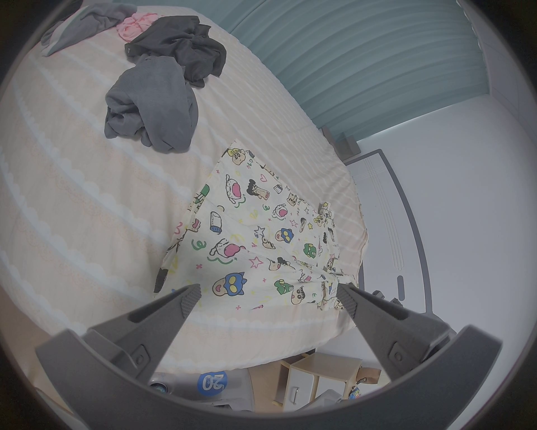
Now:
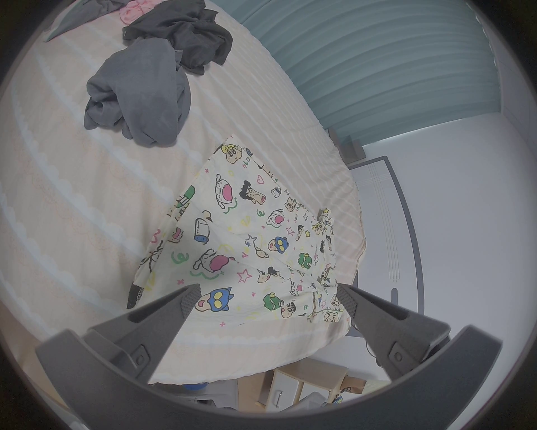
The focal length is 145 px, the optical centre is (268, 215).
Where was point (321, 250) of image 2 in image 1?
[325, 241]
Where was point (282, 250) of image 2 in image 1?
[288, 240]
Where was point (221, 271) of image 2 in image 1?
[235, 258]
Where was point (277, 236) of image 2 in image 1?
[282, 227]
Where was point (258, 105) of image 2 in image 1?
[255, 111]
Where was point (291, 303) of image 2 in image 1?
[300, 290]
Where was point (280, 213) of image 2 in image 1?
[283, 207]
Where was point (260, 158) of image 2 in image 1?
[261, 159]
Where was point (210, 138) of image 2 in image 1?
[217, 144]
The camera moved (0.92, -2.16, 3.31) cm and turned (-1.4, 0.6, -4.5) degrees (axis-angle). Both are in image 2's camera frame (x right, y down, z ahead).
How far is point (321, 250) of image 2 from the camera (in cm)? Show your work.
Same point in image 1: (325, 241)
Lens distortion: small
Without the rotation = (325, 241) rotated by (1.4, -0.6, 4.5) degrees = (321, 242)
Disparity in y = 242 - 250 = -8 px, too small to triangulate
Depth by eye: about 47.4 cm
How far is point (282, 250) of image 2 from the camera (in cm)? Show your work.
Same point in image 1: (288, 240)
Lens distortion: small
Without the rotation = (288, 240) rotated by (1.4, -0.6, 4.5) degrees = (285, 238)
Disparity in y = 238 - 250 = -12 px
Pixels from centre = 238 - 215 = 23 px
Depth = (focal length * move down - pixels from centre * move ahead) / disparity = (145 * (-2.16) - 23 * 3.31) / (-12) = (-313.2 - 76.13) / (-12) = -389.33 / (-12) = 32.4 cm
